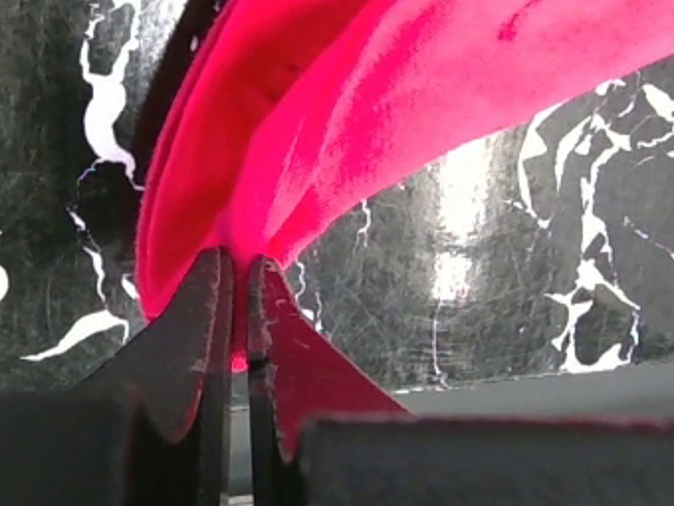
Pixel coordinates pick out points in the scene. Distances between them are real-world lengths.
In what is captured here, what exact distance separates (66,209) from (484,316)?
11.2cm

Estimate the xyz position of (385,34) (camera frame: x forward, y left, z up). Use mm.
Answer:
(154, -10, 44)

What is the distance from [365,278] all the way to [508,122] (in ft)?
0.166

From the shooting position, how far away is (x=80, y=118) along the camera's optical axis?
0.508ft

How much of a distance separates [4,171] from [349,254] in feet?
0.270

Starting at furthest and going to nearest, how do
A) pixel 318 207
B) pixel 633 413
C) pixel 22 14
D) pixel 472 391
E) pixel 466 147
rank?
pixel 633 413 > pixel 472 391 > pixel 466 147 > pixel 318 207 > pixel 22 14

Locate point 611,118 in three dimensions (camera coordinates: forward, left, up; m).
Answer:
(0.202, -0.069, 0.035)

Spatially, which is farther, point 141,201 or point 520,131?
point 520,131

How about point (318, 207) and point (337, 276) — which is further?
point (337, 276)

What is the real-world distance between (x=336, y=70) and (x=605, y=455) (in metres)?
0.124

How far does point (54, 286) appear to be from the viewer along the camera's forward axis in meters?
0.166

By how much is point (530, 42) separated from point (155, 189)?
0.089 m

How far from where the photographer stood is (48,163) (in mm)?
156

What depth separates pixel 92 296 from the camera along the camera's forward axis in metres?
0.170

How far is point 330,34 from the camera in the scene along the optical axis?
153 mm

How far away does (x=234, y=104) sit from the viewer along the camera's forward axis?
0.502 feet

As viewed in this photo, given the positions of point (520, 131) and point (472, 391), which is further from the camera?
point (472, 391)

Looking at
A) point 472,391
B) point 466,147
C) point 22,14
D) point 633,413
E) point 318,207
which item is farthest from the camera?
point 633,413

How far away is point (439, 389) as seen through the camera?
21.5 centimetres

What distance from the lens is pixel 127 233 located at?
0.168 metres

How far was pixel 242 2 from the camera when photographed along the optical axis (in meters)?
0.145

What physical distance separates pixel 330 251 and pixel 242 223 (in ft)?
0.144

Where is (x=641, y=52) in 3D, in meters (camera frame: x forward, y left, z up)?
(0.186, -0.071, 0.047)
